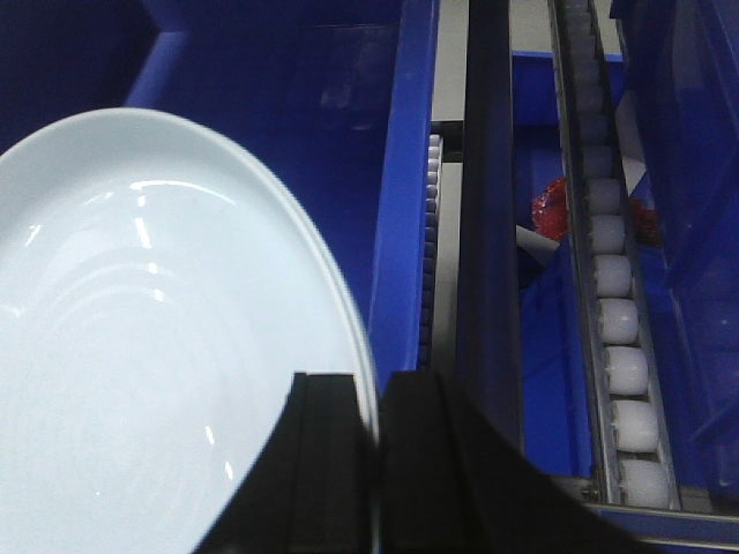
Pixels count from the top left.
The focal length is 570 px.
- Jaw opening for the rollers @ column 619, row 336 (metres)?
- 0.025 m
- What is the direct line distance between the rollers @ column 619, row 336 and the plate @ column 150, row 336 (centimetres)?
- 32.2 cm
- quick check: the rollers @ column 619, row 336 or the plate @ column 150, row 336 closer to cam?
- The plate
